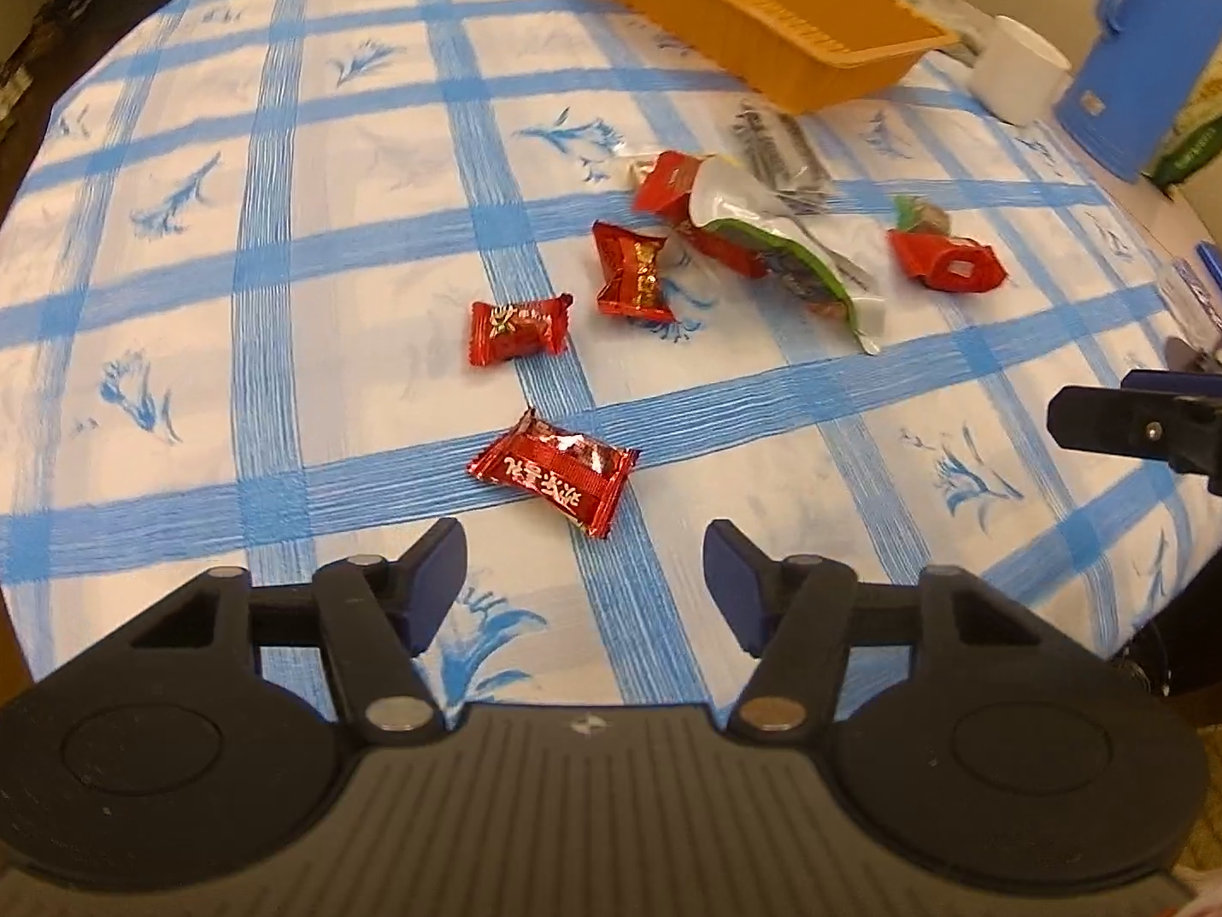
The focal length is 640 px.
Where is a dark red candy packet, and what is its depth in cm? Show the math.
Location: (577, 473)
Opposite edges: (492, 443), (619, 495)
Size in the image = sqrt((619 - 492)^2 + (495 - 443)^2) = 137 px
Physical size ≈ 4.9 cm
Depth = focal length * physical size / size in the image = 640 * 4.9 / 137 = 22.9 cm
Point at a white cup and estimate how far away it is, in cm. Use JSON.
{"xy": [1019, 72], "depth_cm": 43.4}
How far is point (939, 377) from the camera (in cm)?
28.6
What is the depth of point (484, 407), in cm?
24.2
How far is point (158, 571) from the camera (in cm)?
18.5
